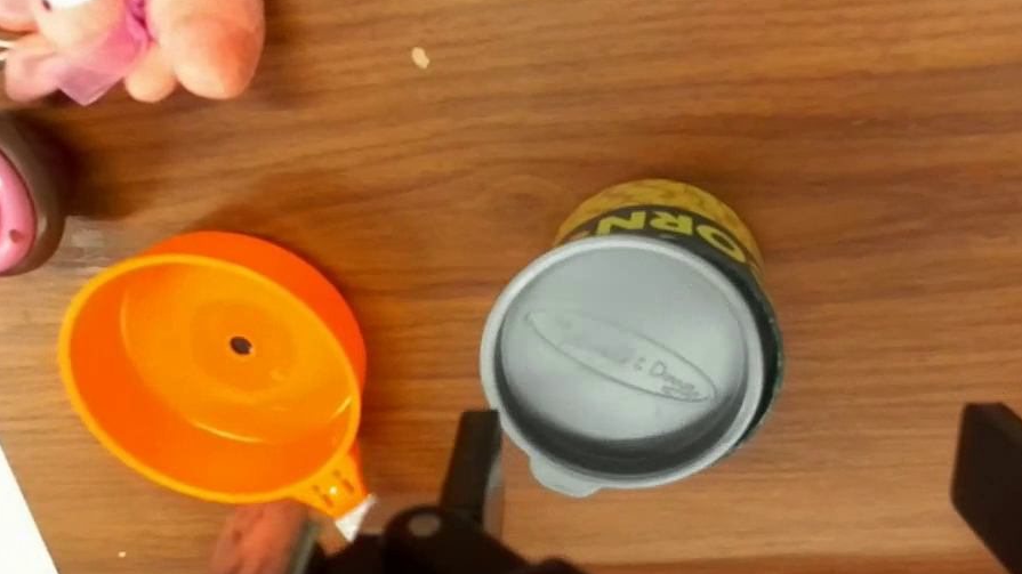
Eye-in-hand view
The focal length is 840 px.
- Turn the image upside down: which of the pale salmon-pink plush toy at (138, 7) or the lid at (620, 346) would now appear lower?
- The pale salmon-pink plush toy
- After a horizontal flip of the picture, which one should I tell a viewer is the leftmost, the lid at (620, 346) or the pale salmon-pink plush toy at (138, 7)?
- The lid
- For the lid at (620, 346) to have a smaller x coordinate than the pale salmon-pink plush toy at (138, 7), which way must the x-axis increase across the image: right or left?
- Left
